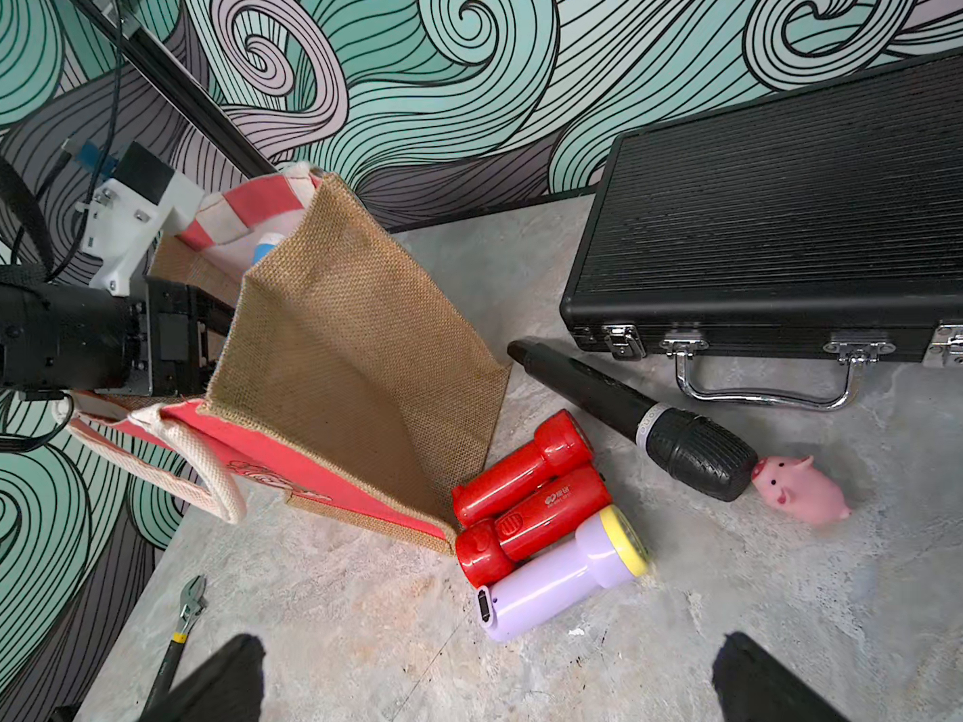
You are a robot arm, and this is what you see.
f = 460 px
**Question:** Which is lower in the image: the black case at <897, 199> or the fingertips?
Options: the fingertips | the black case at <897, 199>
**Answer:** the fingertips

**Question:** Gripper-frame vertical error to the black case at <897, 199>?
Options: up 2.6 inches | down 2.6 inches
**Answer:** up 2.6 inches

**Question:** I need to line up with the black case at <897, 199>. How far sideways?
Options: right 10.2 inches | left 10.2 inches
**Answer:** right 10.2 inches

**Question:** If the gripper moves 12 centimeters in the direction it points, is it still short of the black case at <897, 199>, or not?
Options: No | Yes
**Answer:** Yes

